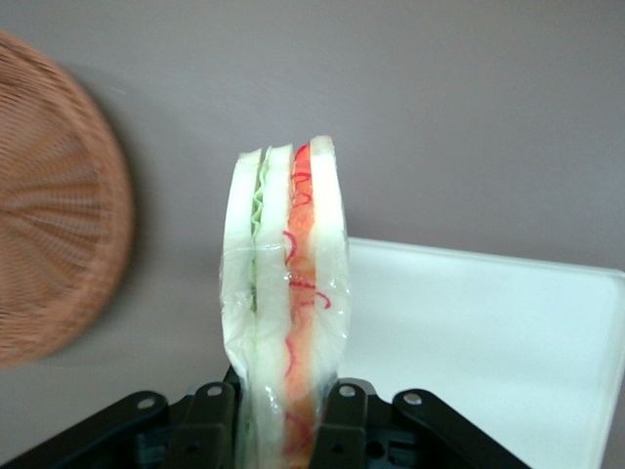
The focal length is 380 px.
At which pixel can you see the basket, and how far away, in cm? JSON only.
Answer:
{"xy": [54, 205], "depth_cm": 35.1}

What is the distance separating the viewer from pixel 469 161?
38.4 cm

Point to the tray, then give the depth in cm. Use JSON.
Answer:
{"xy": [487, 342], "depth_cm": 40.8}

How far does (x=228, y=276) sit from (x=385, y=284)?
268 millimetres

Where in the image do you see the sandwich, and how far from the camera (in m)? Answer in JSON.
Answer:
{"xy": [282, 293], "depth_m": 0.143}

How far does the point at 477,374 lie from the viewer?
41.2cm

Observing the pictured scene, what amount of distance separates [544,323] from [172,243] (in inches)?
15.87

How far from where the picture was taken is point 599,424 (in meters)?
0.431

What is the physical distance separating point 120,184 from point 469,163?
1.073ft

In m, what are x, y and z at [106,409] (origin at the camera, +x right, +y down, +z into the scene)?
(-0.059, 0.048, 0.107)

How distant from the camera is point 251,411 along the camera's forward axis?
4.86 inches

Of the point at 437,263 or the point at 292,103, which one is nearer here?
the point at 292,103

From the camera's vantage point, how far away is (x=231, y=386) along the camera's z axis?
0.123 m

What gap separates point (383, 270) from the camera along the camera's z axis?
0.392 m

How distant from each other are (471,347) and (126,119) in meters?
0.421

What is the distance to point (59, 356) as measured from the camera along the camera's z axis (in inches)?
15.17

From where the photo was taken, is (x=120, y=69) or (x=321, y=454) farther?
(x=120, y=69)

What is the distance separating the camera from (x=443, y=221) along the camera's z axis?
391 mm

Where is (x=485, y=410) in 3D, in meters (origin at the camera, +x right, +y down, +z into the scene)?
(0.190, 0.190, 0.419)
